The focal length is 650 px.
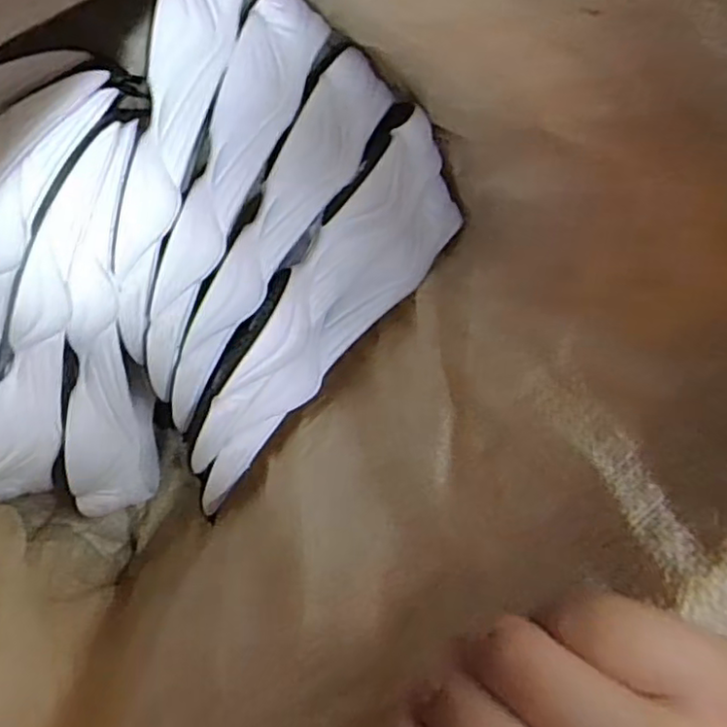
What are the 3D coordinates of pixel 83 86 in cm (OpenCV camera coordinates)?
(-16.8, -16.5, 36.7)

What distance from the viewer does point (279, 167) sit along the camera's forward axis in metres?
0.41

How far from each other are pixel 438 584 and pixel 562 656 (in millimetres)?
87

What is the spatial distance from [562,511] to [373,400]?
0.18 meters

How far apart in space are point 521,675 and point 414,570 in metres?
0.10

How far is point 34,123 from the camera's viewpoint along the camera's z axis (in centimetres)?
35.7

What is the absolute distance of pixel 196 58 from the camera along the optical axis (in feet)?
1.23

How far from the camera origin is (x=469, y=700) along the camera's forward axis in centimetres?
17.0

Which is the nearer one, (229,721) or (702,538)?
(702,538)

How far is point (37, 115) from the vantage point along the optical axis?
1.170ft

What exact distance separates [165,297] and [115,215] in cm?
6.0

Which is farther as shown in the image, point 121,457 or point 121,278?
point 121,457

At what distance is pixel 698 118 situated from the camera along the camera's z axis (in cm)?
20.4

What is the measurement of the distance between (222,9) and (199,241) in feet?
0.46

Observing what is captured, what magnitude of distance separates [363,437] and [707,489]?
199 mm

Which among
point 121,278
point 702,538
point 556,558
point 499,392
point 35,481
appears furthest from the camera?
point 35,481

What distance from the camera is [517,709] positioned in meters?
0.16

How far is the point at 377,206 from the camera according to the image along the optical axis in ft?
1.36

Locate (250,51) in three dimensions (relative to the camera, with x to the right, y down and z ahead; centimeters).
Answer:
(-7.0, -19.2, 38.3)

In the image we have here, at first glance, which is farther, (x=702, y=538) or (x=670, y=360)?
(x=670, y=360)

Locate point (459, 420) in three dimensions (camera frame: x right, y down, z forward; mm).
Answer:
(43, 25, 304)

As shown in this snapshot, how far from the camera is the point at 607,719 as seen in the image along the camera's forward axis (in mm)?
153

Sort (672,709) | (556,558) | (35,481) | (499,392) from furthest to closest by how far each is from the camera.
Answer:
(35,481)
(499,392)
(556,558)
(672,709)
